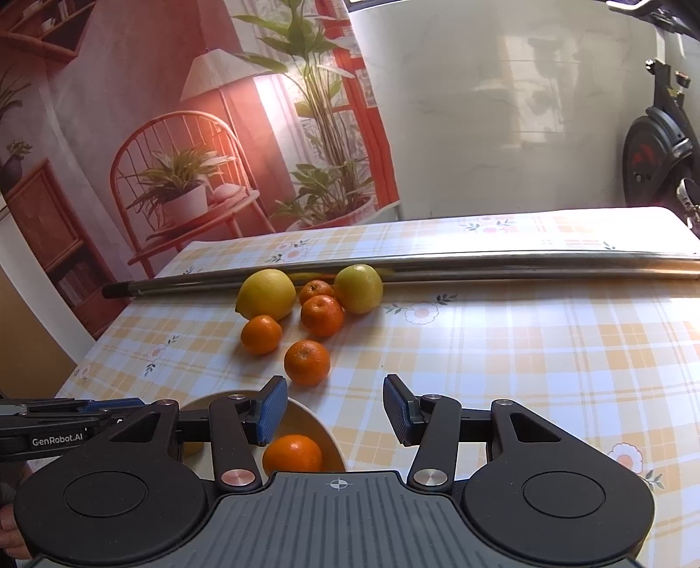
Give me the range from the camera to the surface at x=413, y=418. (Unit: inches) approximately 3.9 inches
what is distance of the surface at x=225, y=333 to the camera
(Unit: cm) approximately 35.9 centimeters
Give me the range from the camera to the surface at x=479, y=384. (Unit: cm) approximately 21.8 centimeters
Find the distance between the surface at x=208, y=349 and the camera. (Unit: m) approximately 0.345 meters
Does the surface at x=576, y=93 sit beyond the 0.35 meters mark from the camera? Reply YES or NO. YES
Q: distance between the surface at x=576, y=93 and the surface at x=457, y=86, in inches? approximately 19.9 inches
